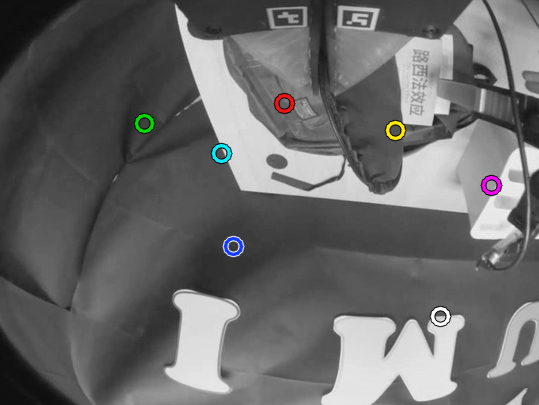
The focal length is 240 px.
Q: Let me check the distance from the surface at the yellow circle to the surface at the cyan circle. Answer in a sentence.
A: It comes to 28.2 inches.
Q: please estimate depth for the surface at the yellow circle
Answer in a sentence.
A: The depth is 6.4 inches.
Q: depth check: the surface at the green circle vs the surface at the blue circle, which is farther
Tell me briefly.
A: the surface at the green circle
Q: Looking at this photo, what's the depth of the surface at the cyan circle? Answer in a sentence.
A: The depth is 32.1 inches.
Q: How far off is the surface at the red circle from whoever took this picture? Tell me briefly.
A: Roughly 15.6 inches from the viewpoint.
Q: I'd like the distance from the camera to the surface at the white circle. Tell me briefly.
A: About 17.5 inches.
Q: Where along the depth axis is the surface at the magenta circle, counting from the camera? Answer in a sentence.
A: The camera is 11.9 inches from the surface at the magenta circle.
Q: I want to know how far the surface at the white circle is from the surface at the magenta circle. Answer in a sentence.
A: I get 15.8 inches.
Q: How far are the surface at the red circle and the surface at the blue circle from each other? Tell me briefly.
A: Best guess: 16.2 inches.
